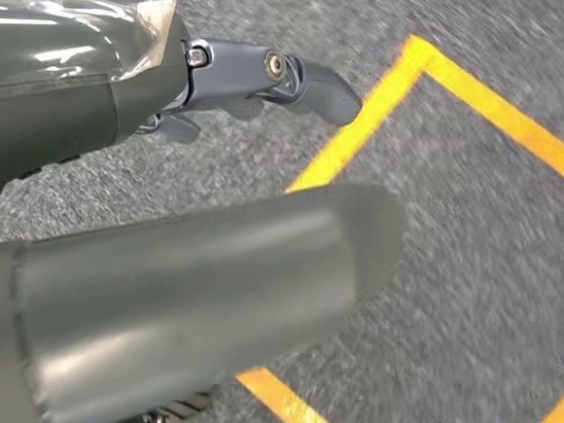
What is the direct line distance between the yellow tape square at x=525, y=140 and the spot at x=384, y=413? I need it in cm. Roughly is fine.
38 centimeters
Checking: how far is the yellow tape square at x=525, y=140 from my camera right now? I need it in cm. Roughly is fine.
53 centimeters
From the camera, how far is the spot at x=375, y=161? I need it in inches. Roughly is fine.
20 inches
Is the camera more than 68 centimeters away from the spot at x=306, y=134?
no
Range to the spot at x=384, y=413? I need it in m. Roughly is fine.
0.51 meters
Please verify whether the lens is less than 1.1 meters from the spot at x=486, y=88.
yes
